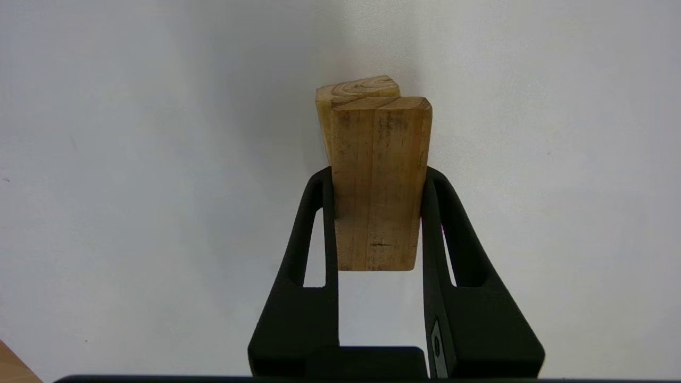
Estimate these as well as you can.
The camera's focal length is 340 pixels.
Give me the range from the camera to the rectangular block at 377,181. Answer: 12.4 cm
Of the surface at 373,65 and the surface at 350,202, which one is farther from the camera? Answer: the surface at 373,65
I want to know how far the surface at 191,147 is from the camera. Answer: 17.8 cm
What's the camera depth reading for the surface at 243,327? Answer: 22.8 cm
